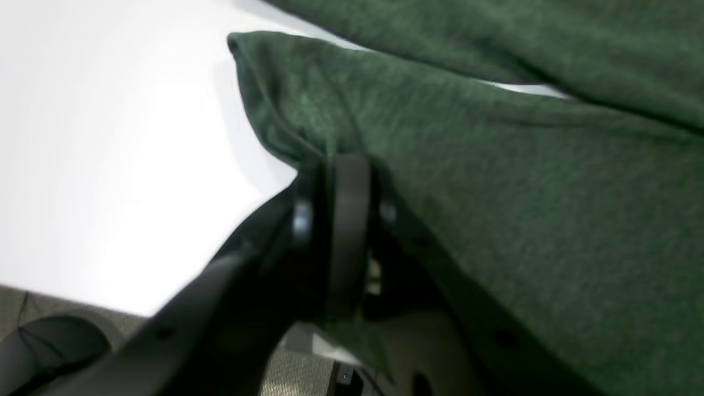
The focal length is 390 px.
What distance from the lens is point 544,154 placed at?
16.4cm

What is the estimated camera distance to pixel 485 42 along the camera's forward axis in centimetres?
16.4

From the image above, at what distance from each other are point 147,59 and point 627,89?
194mm

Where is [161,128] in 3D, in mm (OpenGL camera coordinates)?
(-69, 25, -139)

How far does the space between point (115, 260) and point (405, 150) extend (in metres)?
0.110

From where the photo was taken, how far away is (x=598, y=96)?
0.168m

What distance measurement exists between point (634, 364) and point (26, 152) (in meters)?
0.233

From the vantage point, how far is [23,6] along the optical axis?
136 millimetres

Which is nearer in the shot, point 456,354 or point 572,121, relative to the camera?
point 456,354

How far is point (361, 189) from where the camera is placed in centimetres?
9.6

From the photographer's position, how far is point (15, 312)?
0.782m

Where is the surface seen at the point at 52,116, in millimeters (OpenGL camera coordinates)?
(-105, 29, -133)

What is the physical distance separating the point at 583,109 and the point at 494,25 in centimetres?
5.2

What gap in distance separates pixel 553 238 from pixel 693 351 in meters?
0.067

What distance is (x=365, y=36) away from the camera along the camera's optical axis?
0.516 feet

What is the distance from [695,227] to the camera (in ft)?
0.518

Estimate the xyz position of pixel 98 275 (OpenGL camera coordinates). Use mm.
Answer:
(-87, -26, -129)

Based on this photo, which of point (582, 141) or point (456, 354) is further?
point (582, 141)

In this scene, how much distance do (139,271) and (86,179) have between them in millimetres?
37

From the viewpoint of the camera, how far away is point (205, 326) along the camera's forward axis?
0.061 m

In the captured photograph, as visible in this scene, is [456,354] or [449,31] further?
[449,31]
